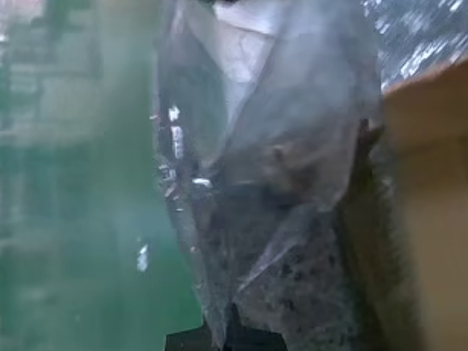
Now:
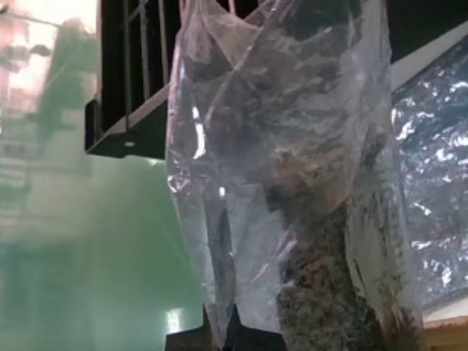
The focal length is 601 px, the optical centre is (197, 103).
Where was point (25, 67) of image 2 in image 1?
out of view
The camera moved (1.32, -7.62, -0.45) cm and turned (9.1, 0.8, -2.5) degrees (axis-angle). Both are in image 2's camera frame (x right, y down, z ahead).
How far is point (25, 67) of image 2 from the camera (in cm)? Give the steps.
Same point in image 1: out of view, so can't triangulate
Depth ≈ 493.8 cm
